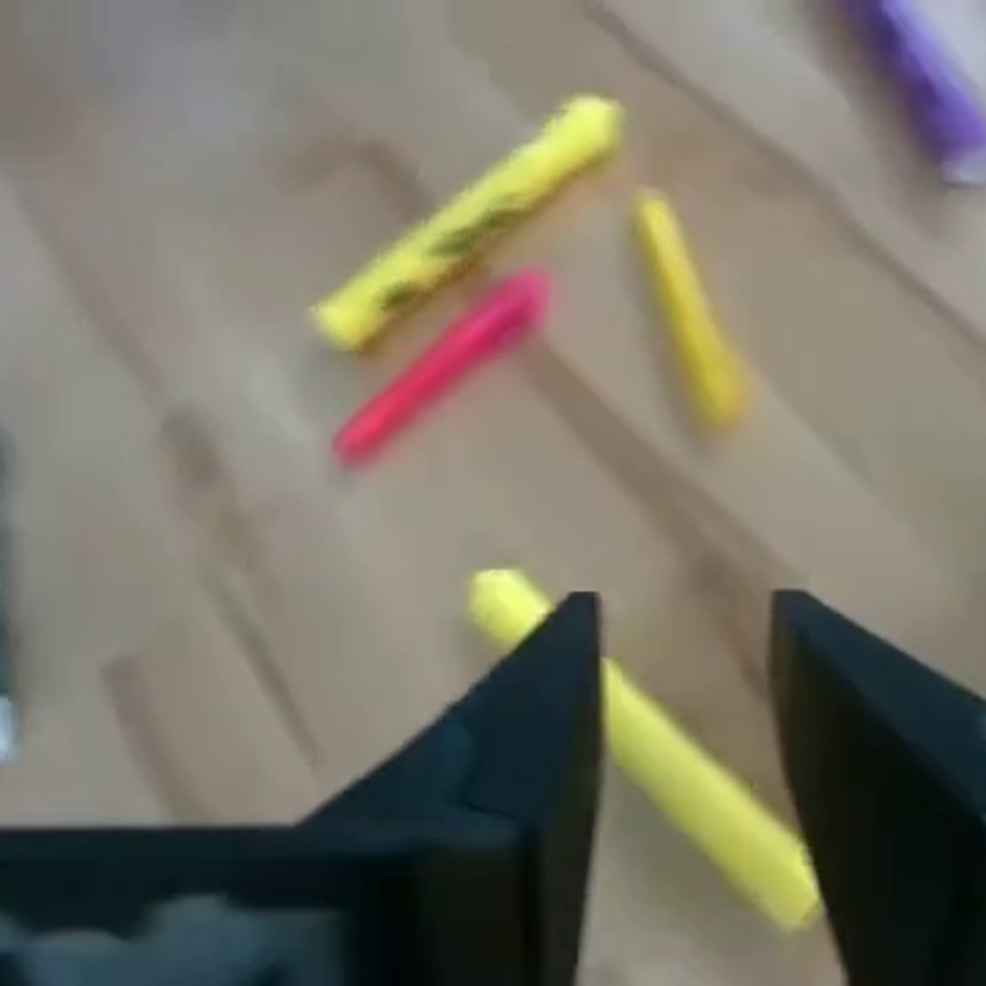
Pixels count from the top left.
**Question:** In the left-right direction, how far is the yellow highlighter marker at (650, 754) from the fingers? In centimeters, please. Number only. Positive means right.
**Answer:** -0.2

**Question:** wrist view, fingers at the yellow highlighter marker at (650, 754), up or down?
**Answer:** down

**Question:** if the hand moves 6cm straight ahead, does it still fall short of the yellow highlighter marker at (650, 754)
True or false?
**Answer:** True.

